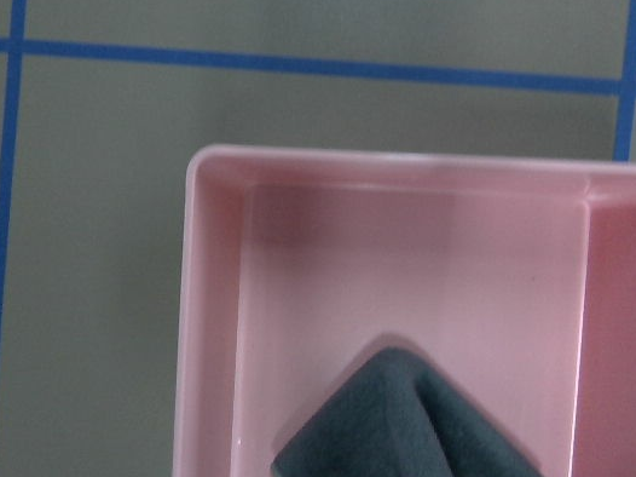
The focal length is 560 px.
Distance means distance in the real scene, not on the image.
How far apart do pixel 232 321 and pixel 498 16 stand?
0.261m

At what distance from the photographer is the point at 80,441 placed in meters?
0.385

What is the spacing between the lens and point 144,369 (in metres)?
0.382

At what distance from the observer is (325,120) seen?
0.370 meters

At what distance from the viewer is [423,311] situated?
1.214 ft

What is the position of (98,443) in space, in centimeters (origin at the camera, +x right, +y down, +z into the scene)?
(-15.2, 14.2, 38.5)

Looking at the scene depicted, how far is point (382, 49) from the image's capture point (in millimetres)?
367

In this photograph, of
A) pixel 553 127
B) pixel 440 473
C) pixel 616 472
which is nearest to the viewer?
pixel 440 473

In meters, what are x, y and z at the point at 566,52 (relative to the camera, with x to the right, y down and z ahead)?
(0.160, -0.120, 0.363)

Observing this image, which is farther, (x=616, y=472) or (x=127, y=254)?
(x=127, y=254)

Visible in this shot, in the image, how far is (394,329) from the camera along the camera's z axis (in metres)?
0.371

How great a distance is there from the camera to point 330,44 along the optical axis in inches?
14.50

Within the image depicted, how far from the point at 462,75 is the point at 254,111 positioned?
0.454 feet

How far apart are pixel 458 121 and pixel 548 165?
11.1 cm

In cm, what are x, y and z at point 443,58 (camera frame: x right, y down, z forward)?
(8.2, -11.7, 36.6)

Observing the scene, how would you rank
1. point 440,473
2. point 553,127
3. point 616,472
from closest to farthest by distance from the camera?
1. point 440,473
2. point 616,472
3. point 553,127

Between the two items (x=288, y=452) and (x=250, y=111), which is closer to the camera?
(x=288, y=452)

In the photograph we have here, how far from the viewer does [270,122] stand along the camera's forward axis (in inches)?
14.64

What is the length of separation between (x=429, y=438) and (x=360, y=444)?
43 millimetres

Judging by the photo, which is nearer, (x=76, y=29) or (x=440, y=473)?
(x=440, y=473)

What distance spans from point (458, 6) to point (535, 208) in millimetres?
140

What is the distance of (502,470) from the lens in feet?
1.055

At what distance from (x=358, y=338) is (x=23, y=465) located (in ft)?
0.826
